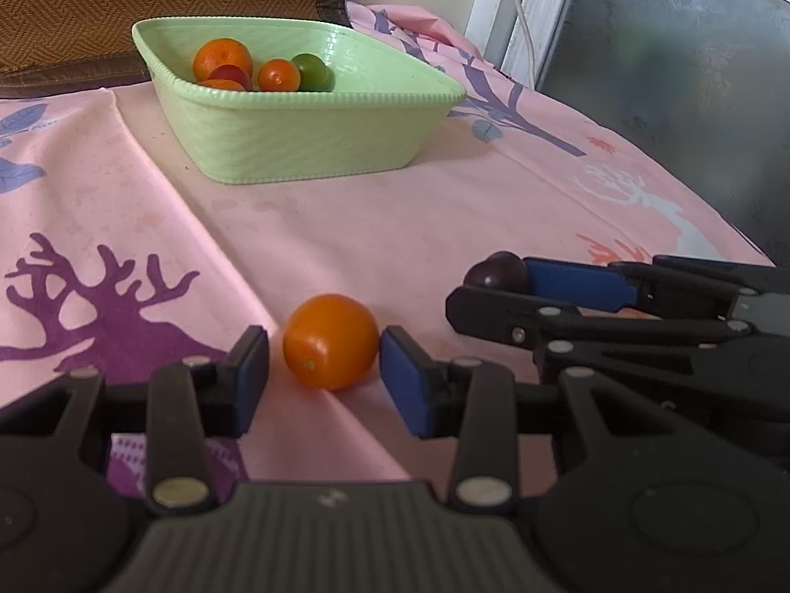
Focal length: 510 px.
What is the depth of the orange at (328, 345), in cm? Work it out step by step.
Real span ≈ 3.0 cm
Endpoints: (322, 391), (335, 294)
Apparent span = √((335 − 322)² + (391 − 294)²) = 98 px
Depth = focal length × real span ÷ apparent span = 510 × 3.0 ÷ 98 = 15.6 cm
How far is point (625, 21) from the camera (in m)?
0.52
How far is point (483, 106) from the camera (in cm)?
45.6
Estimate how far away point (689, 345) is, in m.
0.12
